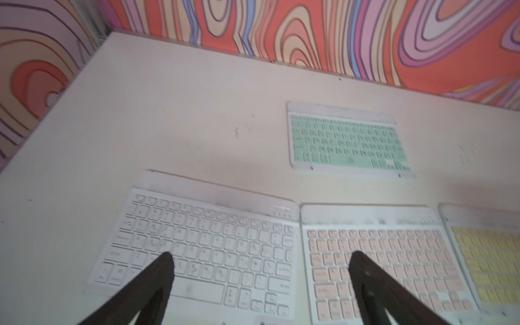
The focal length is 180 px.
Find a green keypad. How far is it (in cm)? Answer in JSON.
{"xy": [334, 142], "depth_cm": 34.9}
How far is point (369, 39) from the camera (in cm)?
41.7
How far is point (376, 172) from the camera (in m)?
0.333
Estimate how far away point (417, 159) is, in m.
0.364
